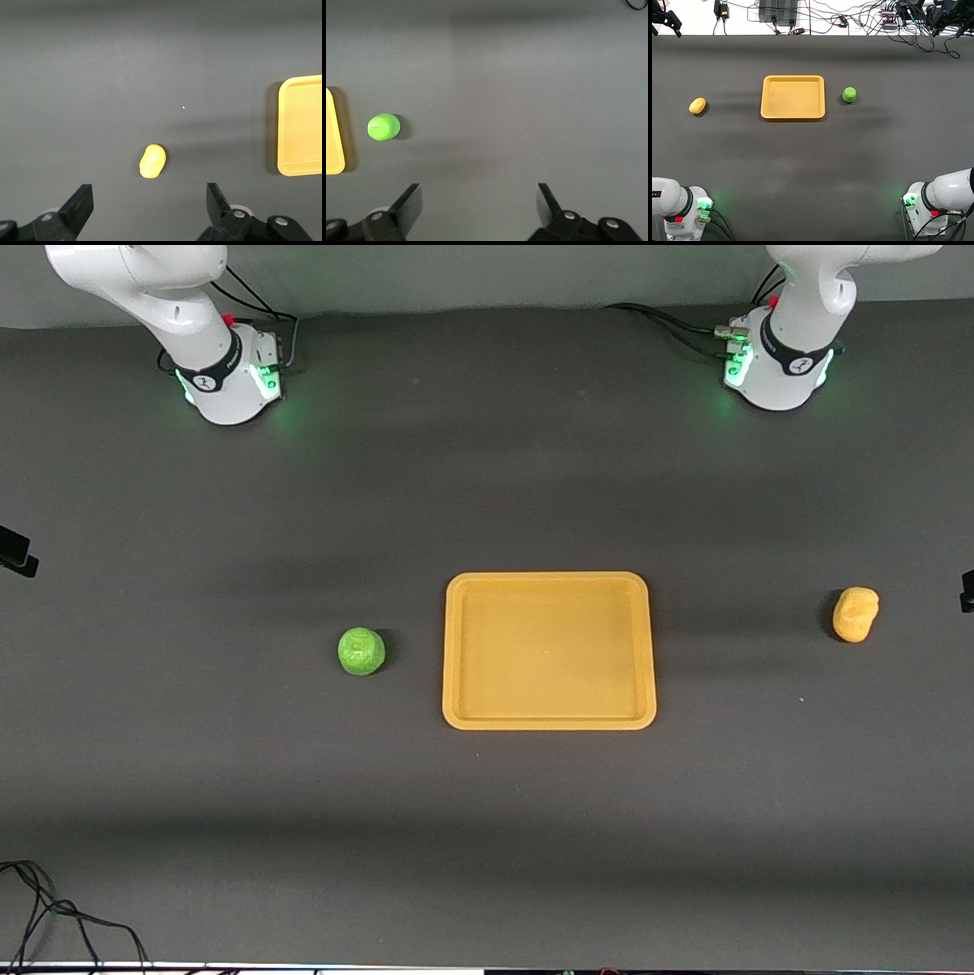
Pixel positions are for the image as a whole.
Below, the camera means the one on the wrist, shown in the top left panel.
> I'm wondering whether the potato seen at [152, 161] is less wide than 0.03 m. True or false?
false
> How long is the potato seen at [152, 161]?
0.095 m
